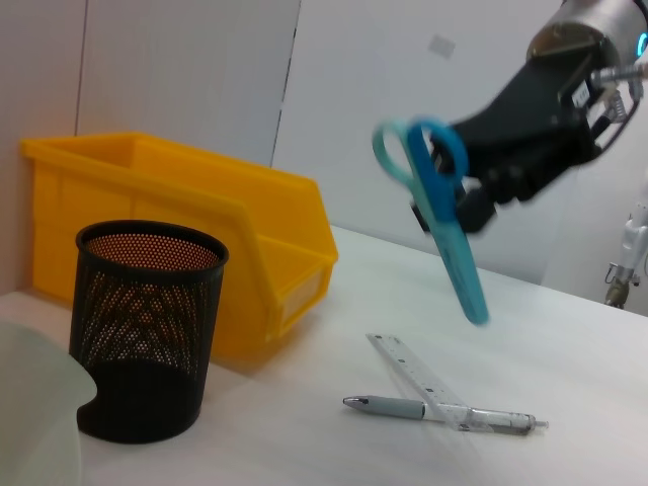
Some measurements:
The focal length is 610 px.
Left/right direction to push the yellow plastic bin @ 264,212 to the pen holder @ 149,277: left.
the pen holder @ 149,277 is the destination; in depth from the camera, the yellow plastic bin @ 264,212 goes closer
